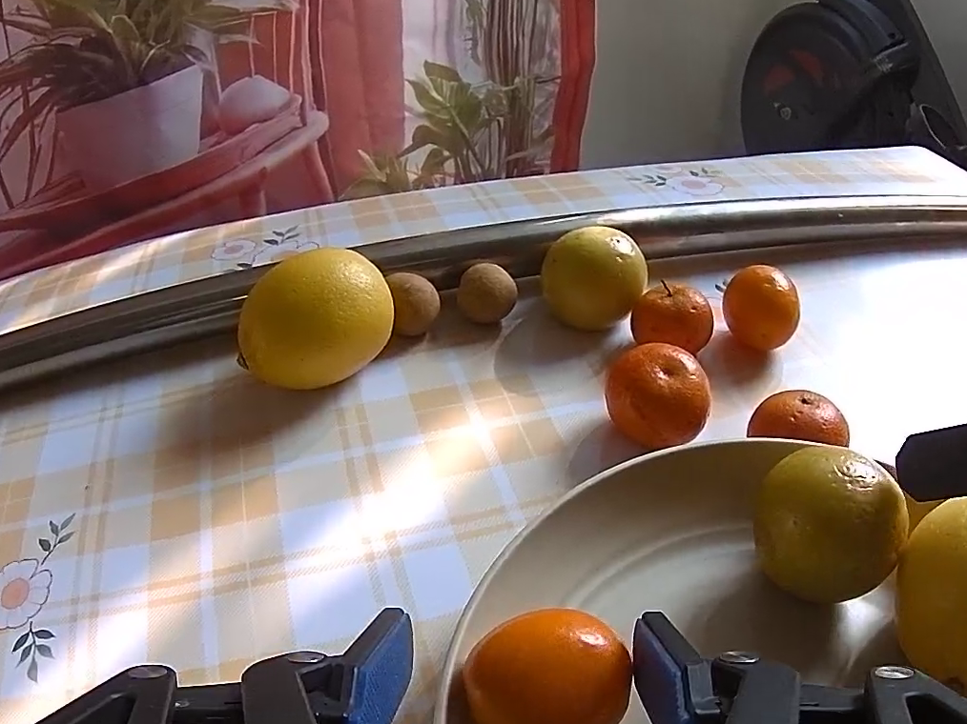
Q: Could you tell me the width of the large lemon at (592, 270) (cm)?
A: 4.6 centimetres.
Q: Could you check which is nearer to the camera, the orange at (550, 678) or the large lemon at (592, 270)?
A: The orange.
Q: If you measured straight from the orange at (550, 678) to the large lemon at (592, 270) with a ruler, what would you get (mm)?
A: 199 millimetres.
